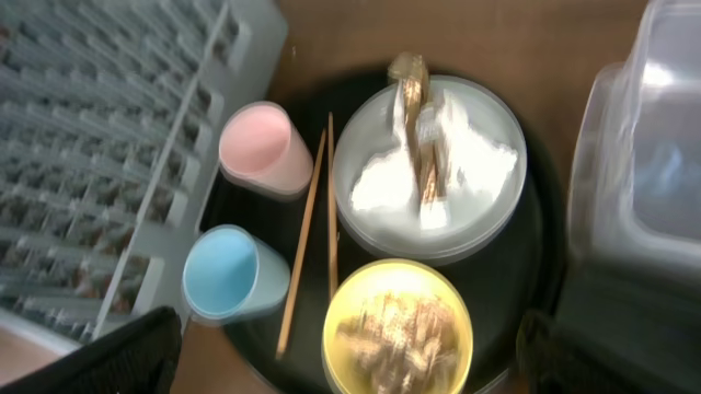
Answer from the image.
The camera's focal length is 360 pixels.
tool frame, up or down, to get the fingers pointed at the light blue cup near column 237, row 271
down

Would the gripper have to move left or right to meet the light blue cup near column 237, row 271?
left

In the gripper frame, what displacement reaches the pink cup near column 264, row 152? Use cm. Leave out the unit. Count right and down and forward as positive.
-8.9, 4.2, 28.6

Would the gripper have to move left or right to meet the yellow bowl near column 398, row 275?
right

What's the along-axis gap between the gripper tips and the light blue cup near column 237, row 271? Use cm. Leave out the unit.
21.8

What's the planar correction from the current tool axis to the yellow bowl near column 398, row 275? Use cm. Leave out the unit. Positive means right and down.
4.4, 12.5

